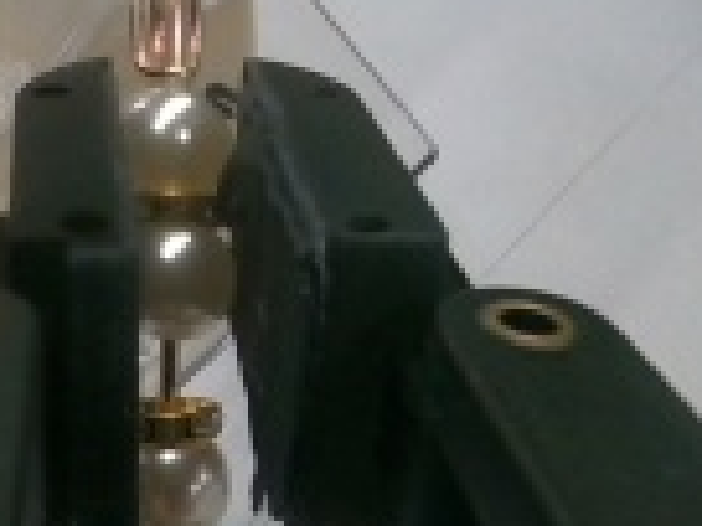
Input: which is nearer, the spot at 322,281 or the spot at 482,69
Tell me briefly.
Output: The spot at 322,281, it seems.
Input: Identify the one closer to the camera: the spot at 353,446 or the spot at 446,208. Tell me briefly.
Output: The closer one is the spot at 353,446.
Input: does the spot at 632,425 sit closer to the lens than the spot at 673,358 does
Output: Yes.
Input: Could you tell me how far apart the spot at 353,446 and the spot at 632,425 really are? Tell me briefly.
Output: 2.5 centimetres or so.
Input: Please estimate how far the spot at 482,69 lies from the spot at 446,208. Tell me briefly.
Output: About 8.3 centimetres.
Input: Find the depth of the spot at 69,409. Tell me briefly.
Output: 8.5 centimetres from the camera.
